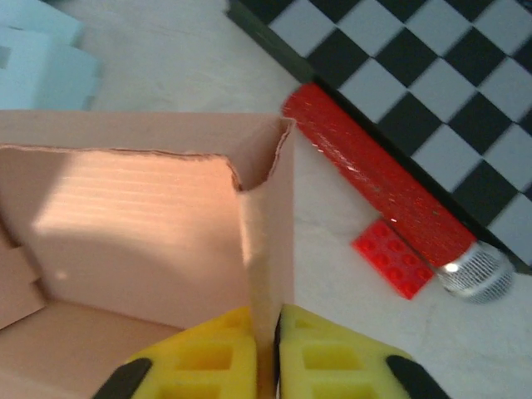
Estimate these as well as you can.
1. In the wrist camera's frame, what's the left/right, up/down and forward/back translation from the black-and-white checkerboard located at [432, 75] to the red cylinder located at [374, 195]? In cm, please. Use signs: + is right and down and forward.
(-4.9, +9.9, -0.1)
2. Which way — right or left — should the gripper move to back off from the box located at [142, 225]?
right
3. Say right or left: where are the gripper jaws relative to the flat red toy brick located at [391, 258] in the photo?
left
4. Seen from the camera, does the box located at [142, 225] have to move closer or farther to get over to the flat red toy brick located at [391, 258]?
farther
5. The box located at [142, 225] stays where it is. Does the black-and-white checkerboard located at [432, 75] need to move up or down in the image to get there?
down
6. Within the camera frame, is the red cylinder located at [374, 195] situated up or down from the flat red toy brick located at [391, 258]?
up
